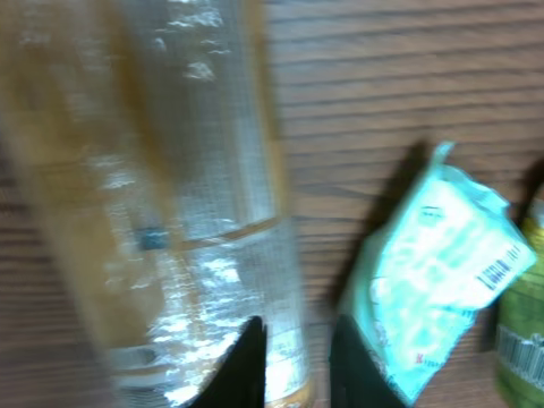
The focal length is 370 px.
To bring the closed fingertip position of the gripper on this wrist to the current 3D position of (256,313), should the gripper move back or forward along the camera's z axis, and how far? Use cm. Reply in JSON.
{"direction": "forward", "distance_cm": 4.6}

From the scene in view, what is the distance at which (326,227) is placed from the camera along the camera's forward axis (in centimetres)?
16.7

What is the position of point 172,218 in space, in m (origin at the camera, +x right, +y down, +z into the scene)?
(-0.031, 0.004, 0.119)

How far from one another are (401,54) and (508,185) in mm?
87

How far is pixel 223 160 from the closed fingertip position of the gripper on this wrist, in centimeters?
5.5

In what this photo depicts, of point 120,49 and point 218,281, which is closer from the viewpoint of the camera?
point 120,49

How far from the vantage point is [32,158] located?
11.3cm

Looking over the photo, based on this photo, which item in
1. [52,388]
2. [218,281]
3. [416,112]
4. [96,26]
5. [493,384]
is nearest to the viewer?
[96,26]

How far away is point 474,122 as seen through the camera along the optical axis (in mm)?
158

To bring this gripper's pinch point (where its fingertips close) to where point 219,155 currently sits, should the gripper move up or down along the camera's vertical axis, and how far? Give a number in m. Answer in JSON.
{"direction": "up", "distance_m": 0.049}

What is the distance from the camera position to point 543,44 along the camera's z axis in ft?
0.491

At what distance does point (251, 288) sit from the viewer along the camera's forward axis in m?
0.136

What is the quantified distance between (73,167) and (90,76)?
0.027 m

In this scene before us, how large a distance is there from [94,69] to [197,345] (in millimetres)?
100

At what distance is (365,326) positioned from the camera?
15.2 cm

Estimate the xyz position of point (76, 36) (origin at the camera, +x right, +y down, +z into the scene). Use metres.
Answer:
(-0.050, -0.043, 0.096)

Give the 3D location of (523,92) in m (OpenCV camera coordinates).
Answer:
(0.112, -0.050, 0.156)

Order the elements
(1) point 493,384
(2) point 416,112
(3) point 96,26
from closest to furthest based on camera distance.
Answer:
(3) point 96,26
(2) point 416,112
(1) point 493,384

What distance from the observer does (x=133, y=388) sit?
15.0 centimetres

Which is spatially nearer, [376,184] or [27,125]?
[27,125]

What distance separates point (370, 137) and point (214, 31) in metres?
0.079

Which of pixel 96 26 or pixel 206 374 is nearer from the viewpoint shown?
pixel 96 26

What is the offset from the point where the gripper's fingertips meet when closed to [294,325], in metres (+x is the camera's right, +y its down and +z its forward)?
(0.005, 0.016, 0.056)

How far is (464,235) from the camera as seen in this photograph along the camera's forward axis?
14.9 centimetres

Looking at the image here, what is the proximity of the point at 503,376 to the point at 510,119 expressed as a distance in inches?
5.44

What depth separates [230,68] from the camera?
107 mm

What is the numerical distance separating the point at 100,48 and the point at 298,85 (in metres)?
0.071
